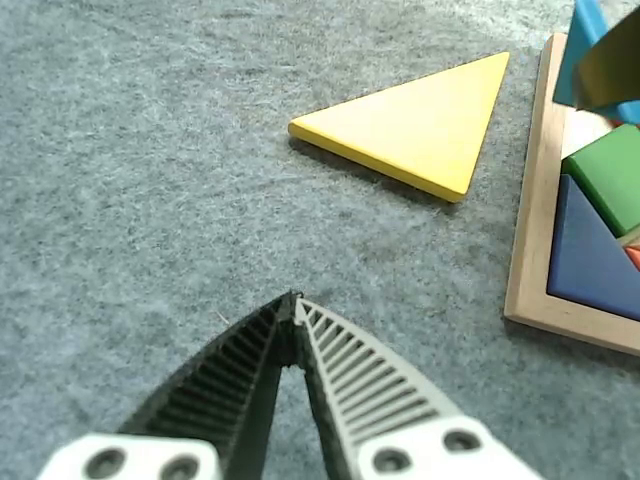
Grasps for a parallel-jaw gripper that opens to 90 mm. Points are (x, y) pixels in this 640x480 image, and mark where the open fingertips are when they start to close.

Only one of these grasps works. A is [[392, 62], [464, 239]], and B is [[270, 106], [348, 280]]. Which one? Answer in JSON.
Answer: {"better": "A", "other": "off_balance"}

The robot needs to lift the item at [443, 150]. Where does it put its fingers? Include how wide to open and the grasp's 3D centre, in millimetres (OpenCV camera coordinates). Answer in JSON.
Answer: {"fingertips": [[386, 69], [470, 230]], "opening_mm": 71, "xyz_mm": [41, -35, 172]}

